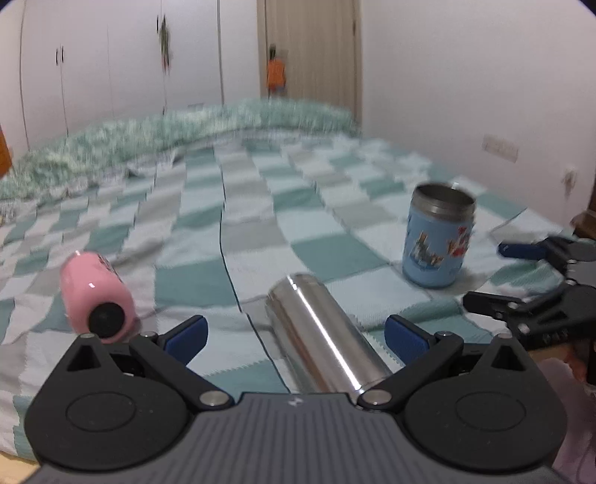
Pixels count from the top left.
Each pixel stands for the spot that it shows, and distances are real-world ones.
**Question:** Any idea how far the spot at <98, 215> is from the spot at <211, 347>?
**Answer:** 0.525 metres

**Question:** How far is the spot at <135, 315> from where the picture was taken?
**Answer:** Around 0.285 metres.

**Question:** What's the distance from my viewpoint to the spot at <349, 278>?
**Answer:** Estimated at 0.336 metres.

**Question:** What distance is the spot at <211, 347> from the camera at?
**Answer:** The spot at <211, 347> sits about 0.252 metres away.

